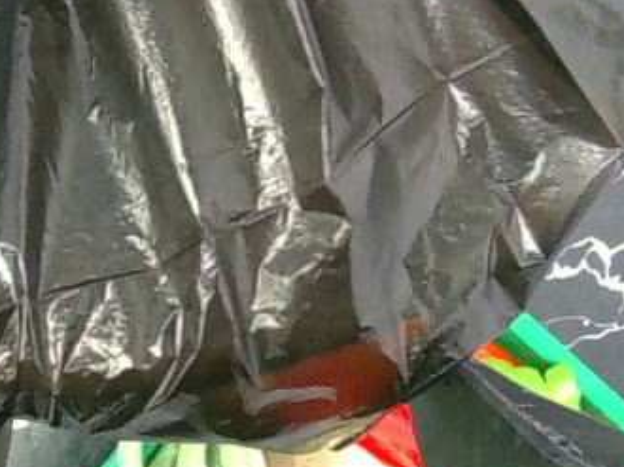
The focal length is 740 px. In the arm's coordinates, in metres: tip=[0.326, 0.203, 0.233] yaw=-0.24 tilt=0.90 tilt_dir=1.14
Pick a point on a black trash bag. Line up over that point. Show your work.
Black trash bag: at (95, 116)
Spot straight below the gripper: (214, 357)
Error right in the picture: about -0.026 m
Error up in the picture: about 0.039 m
Picture right, in the arm's axes = (cos(yaw), sin(yaw)) = (cos(-0.24), sin(-0.24)) = (0.971, -0.238)
Picture up, in the arm's axes = (-sin(yaw), cos(yaw)) = (0.238, 0.971)
Move = error right * picture right + error up * picture up = -0.026 * (0.971, -0.238) + 0.039 * (0.238, 0.971) = (-0.016, 0.044) m
Target = tip + move = (0.326, 0.203) + (-0.016, 0.044) = (0.310, 0.247) m
Distance to move = sqrt((-0.016)^2 + 0.044^2) = 0.047 m
Lined up before the move (within 0.02 m)? 0.047 >= 0.02, so no
